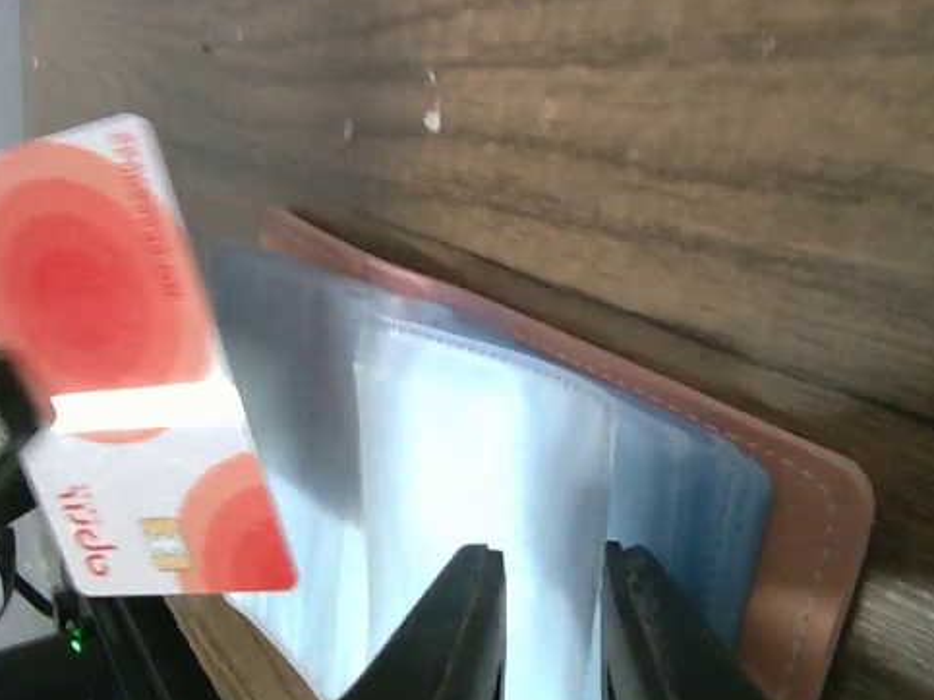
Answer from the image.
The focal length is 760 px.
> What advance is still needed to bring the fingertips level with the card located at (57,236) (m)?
Estimated 0.047 metres.
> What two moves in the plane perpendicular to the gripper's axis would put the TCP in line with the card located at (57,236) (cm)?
Move 8.4 centimetres to the left and 3.1 centimetres up.
